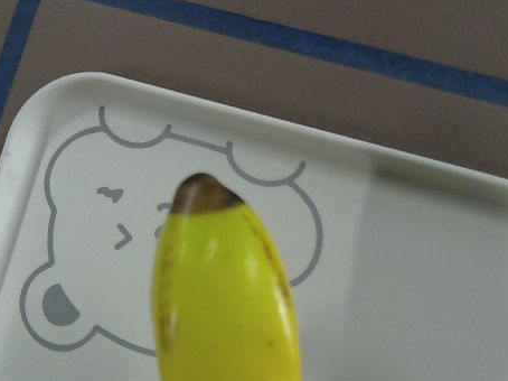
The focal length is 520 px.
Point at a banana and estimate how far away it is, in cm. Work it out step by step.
Position in the image: (222, 305)
Endpoints: (153, 311), (290, 297)
Size in the image = sqrt((290 - 153)^2 + (311 - 297)^2) = 138 px
Physical size: about 3.1 cm
Depth = focal length * physical size / size in the image = 520 * 3.1 / 138 = 11.7 cm
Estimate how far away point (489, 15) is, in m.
0.196
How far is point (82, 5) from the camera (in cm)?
22.4
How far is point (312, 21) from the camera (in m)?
0.207
